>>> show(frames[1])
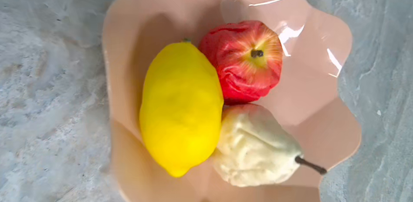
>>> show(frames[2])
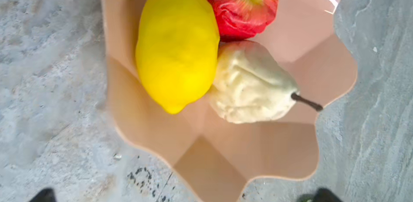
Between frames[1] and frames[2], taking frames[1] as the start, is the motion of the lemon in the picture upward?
yes
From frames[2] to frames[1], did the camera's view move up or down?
up
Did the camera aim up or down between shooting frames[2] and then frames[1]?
up
